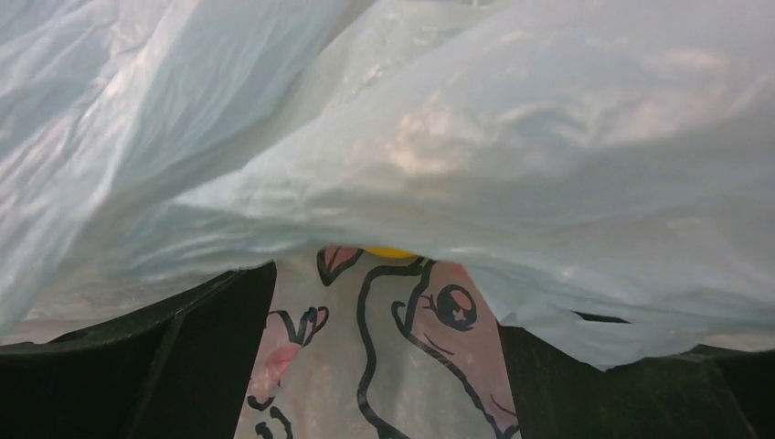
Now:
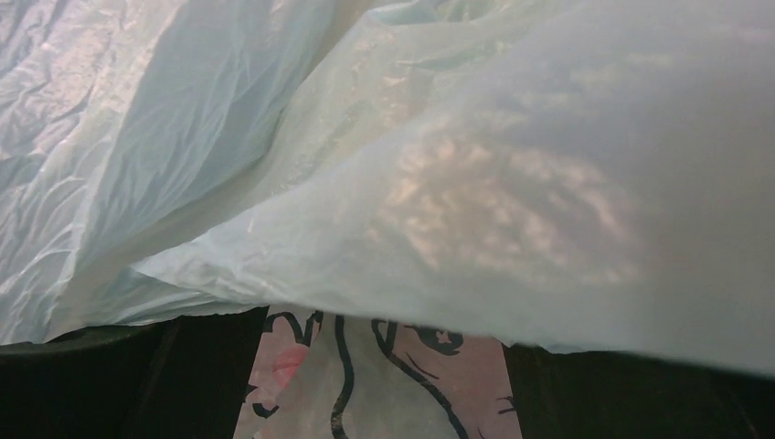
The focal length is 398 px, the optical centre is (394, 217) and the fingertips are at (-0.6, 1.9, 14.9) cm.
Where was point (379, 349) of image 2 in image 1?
[398, 331]
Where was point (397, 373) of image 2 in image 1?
[415, 352]
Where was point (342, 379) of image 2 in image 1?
[364, 359]
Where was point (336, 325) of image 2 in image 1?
[358, 311]
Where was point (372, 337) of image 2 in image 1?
[391, 321]
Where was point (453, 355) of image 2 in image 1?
[468, 331]
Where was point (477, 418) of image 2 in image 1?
[490, 385]
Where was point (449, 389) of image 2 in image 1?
[463, 362]
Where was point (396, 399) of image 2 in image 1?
[415, 374]
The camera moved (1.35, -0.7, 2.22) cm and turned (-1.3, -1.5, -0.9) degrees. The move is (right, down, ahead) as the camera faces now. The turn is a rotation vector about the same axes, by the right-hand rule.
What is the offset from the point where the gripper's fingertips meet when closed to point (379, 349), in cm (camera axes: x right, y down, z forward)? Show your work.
In image 1: (398, 331)
Lens distortion: small
Corrected for the turn = (398, 331) rotated by (1.3, 1.5, 0.9) degrees = (407, 321)
Parallax in x = 407 - 379 = 28 px
Pixels from centre = 407 - 394 = 13 px
Depth = (focal length × move right - pixels from centre × move ahead) / parallax = (398 × 1.35 - 13 × 2.22) / 28 = (537.3 - 28.86) / 28 = 508.44 / 28 = 18.2 cm
Right of the camera = (x - centre x) × depth / focal length = (379 - 394) × 18.2 / 398 = -0.7 cm
Down from the camera = (y - centre y) × depth / focal length = (349 - 217) × 18.2 / 398 = 6.0 cm
Offset = (right, down, depth) - fingertips = (-0.7, 6.0, 18.2) - (-0.6, 1.9, 14.9) = (-0.1, 4.1, 3.3) cm
Between the fingers? no
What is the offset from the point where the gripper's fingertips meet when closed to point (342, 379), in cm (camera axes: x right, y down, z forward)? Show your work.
In image 1: (364, 359)
Lens distortion: small
Corrected for the turn = (364, 359) rotated by (1.3, 1.5, 0.9) degrees = (373, 348)
Parallax in x = 373 - 342 = 31 px
Pixels from centre = 373 - 394 = -21 px
Depth = (focal length × move right - pixels from centre × move ahead) / parallax = (398 × 1.35 - (-21) × 2.22) / 31 = (537.3 - (-46.62)) / 31 = 583.92 / 31 = 18.8 cm
Right of the camera = (x - centre x) × depth / focal length = (342 - 394) × 18.8 / 398 = -2.5 cm
Down from the camera = (y - centre y) × depth / focal length = (379 - 217) × 18.8 / 398 = 7.7 cm
Offset = (right, down, depth) - fingertips = (-2.5, 7.7, 18.8) - (-0.6, 1.9, 14.9) = (-1.9, 5.8, 3.9) cm
Between the fingers? no
